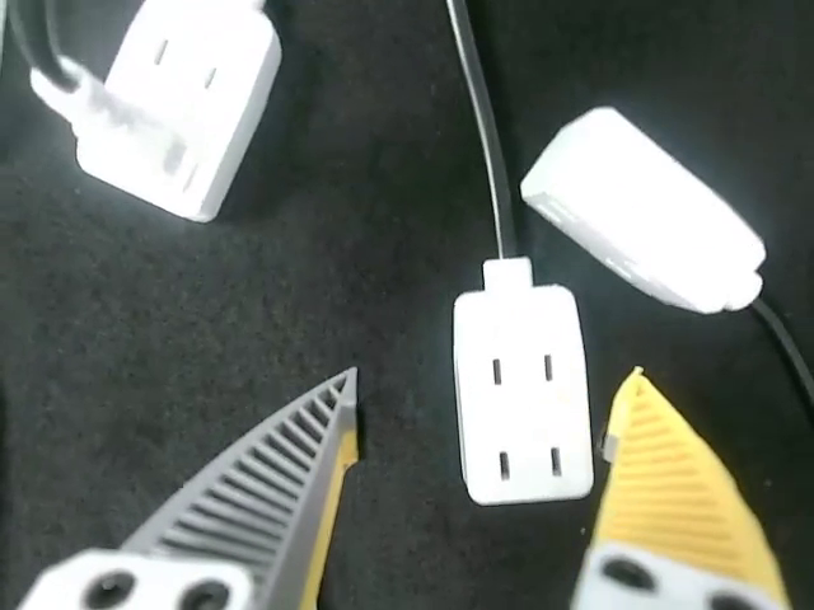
- the white rectangular outlet block near <522, 407> width across: 3 cm
- the white rectangular outlet block near <522, 407> max extent: 5 cm
- measured depth of the white rectangular outlet block near <522, 407>: 12 cm
